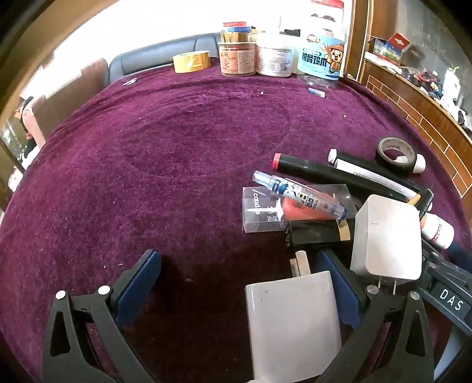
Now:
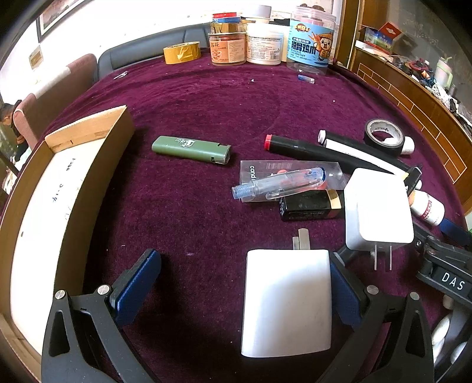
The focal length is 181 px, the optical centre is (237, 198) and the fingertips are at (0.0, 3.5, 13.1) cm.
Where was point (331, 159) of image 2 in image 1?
[341, 181]
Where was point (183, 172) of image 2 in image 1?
[186, 191]
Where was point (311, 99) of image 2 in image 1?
[322, 114]
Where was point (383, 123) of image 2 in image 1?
[395, 141]
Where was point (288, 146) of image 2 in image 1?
[297, 166]
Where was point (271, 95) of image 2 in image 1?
[281, 109]
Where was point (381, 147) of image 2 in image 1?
[392, 166]
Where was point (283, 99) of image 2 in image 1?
[293, 113]
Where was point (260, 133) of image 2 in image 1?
[269, 151]
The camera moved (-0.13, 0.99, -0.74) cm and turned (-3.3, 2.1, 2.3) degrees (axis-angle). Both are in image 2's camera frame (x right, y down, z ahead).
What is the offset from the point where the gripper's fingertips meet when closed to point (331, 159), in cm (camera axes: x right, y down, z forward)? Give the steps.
In image 1: (341, 181)
Lens distortion: too large to triangulate
Depth ≈ 14.0 cm
Right of the camera ≈ 8.2 cm
Down from the camera ≈ -3.4 cm
From the fingertips = (right, down, depth) - fingertips = (8.2, -3.4, 14.0) - (0.0, 3.5, 13.1) = (8.2, -6.9, 0.9) cm
Would the fingertips close on that exact spot? no
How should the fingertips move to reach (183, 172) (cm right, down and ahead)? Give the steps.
In image 1: (186, 191)
Lens distortion: small
Without the rotation = (186, 191) rotated by (3.3, -2.1, -2.3) degrees = (178, 183)
Disparity in y = 183 - 172 = 11 px
Pixels from centre = 183 - 198 = -15 px
Depth = (focal length × move down - pixels from centre × move ahead) / disparity = (181 × 0.99 - (-15) × (-0.74)) / 11 = (179.19 - 11.1) / 11 = 168.09 / 11 = 15.3 cm
Right of the camera ≈ -4.7 cm
Down from the camera ≈ -2.3 cm
From the fingertips = (right, down, depth) - fingertips = (-4.7, -2.3, 15.3) - (0.0, 3.5, 13.1) = (-4.7, -5.8, 2.2) cm
Would the fingertips close on that exact spot? no
